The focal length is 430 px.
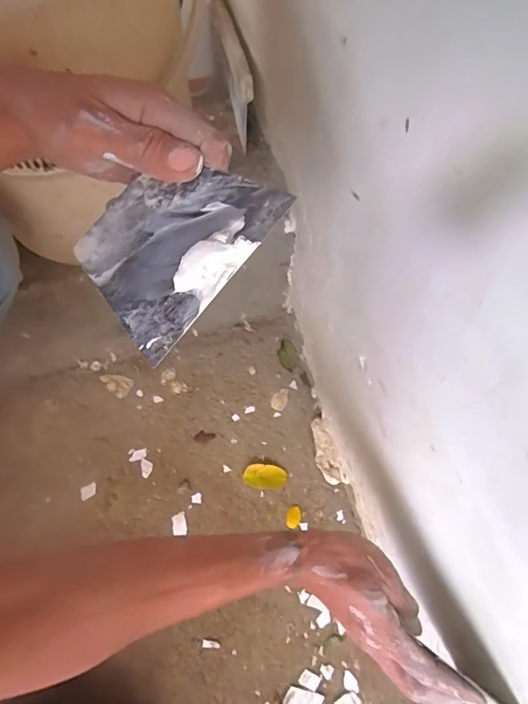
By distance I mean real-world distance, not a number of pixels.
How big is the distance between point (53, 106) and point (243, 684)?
21.96 inches

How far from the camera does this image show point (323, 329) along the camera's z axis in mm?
513

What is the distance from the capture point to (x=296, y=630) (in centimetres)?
49.2

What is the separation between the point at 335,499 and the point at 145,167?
0.471 m

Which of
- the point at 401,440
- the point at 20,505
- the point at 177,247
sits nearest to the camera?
the point at 177,247

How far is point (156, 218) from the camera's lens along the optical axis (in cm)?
22.4

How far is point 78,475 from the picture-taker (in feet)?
1.898

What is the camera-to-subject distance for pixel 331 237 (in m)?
0.415

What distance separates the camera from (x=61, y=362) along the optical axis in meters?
0.639

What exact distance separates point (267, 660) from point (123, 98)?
21.59 inches

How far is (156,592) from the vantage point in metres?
0.288

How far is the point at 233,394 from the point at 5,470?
33.4 cm

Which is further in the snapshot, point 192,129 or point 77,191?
point 77,191

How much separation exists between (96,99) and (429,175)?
0.190m

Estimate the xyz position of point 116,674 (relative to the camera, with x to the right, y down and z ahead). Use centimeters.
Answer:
(-16.3, 35.9, 47.3)

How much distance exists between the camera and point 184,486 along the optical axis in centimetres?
57.0

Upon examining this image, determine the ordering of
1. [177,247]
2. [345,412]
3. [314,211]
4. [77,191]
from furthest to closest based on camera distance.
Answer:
[345,412] → [314,211] → [77,191] → [177,247]

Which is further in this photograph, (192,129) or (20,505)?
(20,505)

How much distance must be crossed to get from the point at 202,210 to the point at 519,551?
0.258 m

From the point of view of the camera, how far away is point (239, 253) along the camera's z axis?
0.193 meters

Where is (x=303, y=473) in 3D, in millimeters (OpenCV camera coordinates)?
(53, 165, 577)

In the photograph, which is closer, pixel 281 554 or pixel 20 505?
pixel 281 554

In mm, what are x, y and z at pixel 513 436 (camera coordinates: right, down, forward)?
(129, 44, 219)
